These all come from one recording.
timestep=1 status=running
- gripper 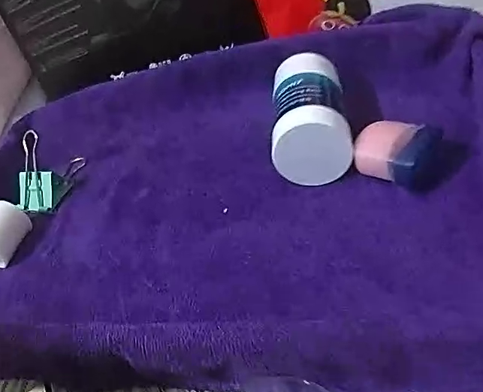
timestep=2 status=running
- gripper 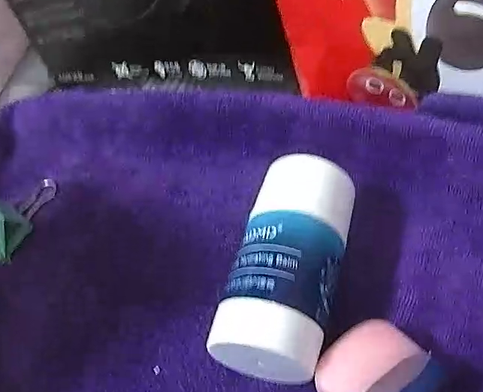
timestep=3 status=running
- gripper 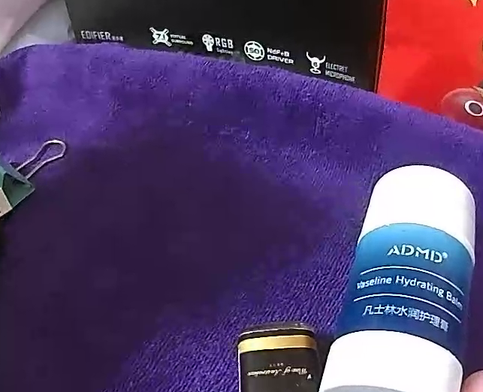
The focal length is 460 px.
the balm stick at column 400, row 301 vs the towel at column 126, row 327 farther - the towel
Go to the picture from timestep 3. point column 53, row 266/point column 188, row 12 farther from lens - point column 188, row 12
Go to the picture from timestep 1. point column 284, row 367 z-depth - 13 cm
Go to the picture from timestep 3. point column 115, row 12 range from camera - 27 cm
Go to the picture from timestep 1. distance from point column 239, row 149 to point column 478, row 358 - 18 cm
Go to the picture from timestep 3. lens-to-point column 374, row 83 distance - 21 cm
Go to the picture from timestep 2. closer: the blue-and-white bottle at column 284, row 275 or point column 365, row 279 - the blue-and-white bottle at column 284, row 275
